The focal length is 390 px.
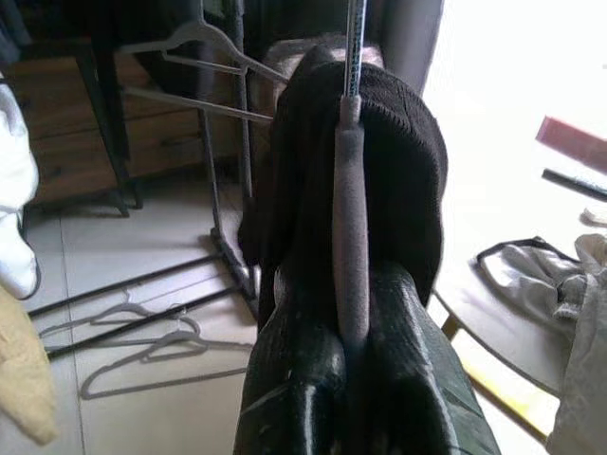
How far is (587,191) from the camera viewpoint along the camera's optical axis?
2.593ft

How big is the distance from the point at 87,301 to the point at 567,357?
1.058m

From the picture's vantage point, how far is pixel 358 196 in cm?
6.9

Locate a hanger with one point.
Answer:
(350, 218)

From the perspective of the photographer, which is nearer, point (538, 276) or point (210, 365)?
point (538, 276)

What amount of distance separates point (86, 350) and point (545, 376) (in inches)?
37.10

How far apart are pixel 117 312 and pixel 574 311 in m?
0.991

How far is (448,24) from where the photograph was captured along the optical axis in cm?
117.4

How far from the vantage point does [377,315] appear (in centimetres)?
6.4

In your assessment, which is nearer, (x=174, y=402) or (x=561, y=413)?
(x=561, y=413)

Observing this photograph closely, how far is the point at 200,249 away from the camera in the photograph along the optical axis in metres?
1.207

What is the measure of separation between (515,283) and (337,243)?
61.8 cm

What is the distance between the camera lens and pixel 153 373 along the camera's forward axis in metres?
0.882

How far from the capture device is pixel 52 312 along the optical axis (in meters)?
0.976

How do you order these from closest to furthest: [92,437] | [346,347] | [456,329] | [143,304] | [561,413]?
[346,347]
[561,413]
[456,329]
[92,437]
[143,304]

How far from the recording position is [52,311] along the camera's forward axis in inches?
38.49

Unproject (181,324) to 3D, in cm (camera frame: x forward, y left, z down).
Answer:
(98.2, 31.7, 24.3)

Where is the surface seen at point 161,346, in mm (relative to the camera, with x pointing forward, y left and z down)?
(933, 351, 284)
